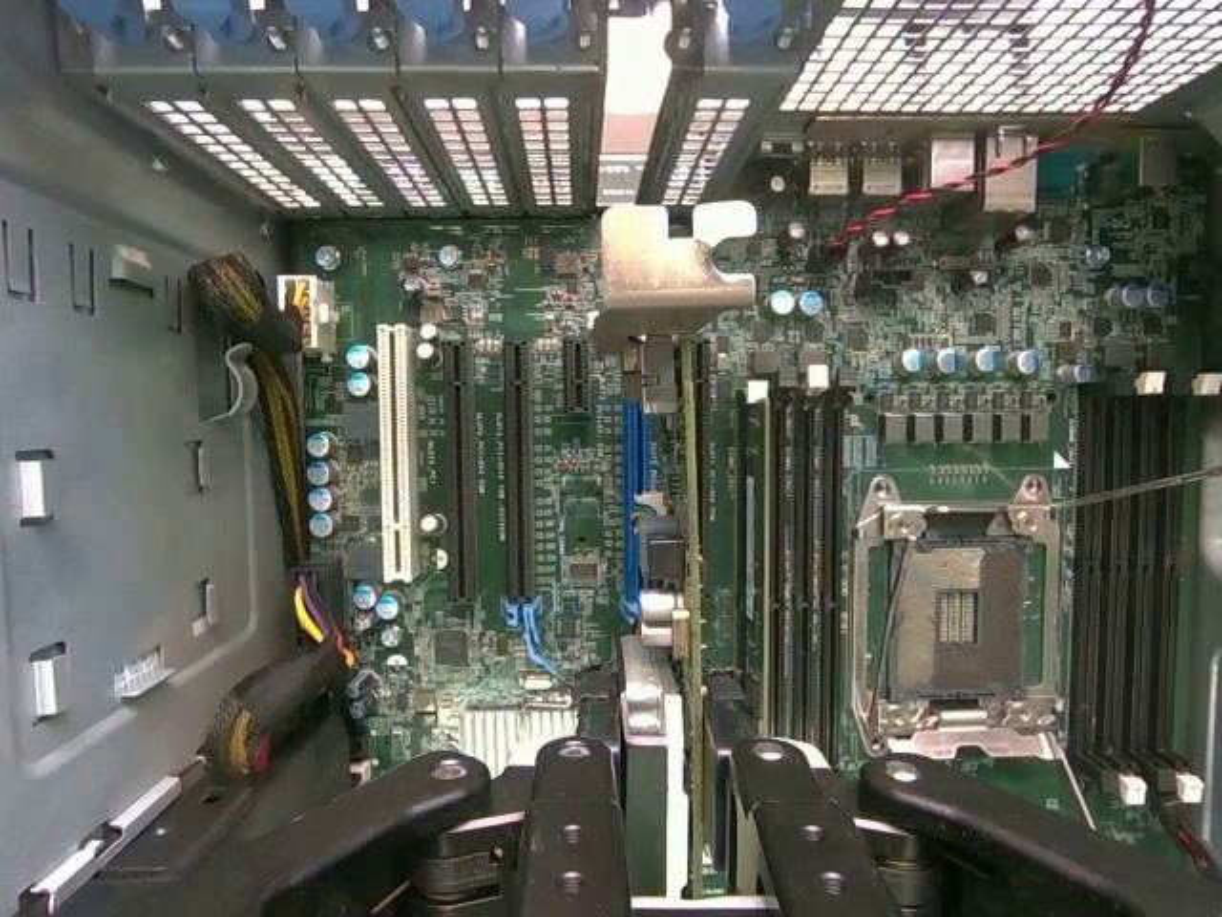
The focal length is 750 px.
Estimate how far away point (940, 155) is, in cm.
23.5
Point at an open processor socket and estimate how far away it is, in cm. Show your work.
Location: (955, 612)
Edge pixels: (956, 505), (956, 753)
Apparent span = 753 − 505 = 248 px
True span ≈ 8.7 cm
Distance from the camera = focal length × true span / apparent span = 750 × 8.7 / 248 = 26.3 cm
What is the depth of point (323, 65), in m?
0.149
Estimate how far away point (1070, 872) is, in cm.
8.3
